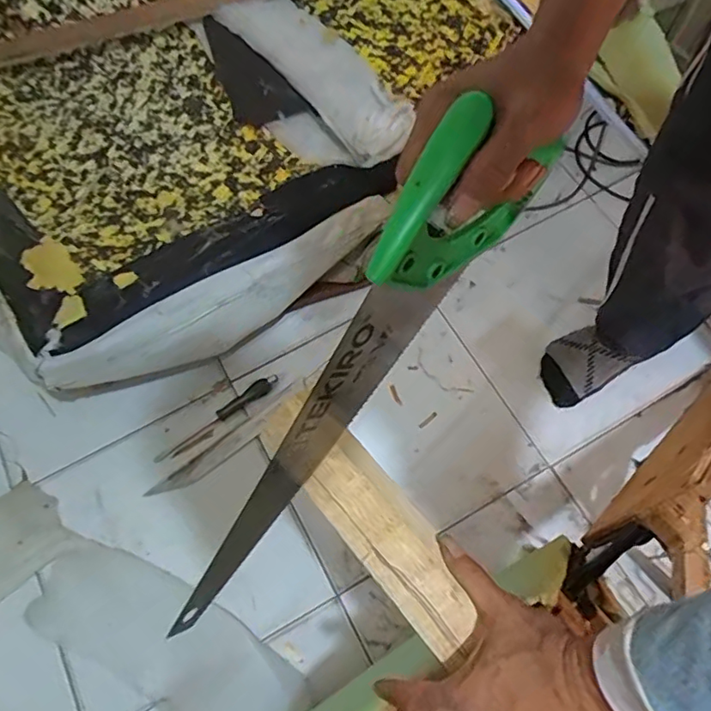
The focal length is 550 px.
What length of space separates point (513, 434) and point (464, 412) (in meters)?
0.089

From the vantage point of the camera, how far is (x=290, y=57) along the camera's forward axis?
3.167ft

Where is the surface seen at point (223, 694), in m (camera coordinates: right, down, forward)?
(-0.177, 0.454, 0.732)

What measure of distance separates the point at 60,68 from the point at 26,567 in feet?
2.970

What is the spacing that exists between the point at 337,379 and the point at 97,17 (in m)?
1.069

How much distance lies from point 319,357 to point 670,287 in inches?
21.33

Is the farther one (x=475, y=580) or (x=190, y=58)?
(x=190, y=58)

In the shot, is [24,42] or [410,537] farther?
[24,42]

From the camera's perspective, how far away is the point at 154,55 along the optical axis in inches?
41.02

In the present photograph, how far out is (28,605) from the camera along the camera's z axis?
847 millimetres

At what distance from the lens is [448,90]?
0.322m

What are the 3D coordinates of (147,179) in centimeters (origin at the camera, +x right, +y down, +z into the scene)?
(-36.6, -31.0, 95.8)

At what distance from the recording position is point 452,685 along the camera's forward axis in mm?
384

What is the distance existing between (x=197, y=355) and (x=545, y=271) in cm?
63.5

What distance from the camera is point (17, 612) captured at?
844 millimetres

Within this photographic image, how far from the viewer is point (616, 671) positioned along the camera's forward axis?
1.082ft

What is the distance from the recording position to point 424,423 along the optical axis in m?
0.914

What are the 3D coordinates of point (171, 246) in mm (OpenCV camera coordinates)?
(-298, -176, 882)

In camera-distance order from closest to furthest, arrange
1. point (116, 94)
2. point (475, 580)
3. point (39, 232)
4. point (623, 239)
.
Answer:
point (475, 580) → point (623, 239) → point (39, 232) → point (116, 94)

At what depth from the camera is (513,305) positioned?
0.994 meters

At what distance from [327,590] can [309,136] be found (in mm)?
747

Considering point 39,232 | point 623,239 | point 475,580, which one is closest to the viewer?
point 475,580

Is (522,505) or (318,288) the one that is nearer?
(522,505)
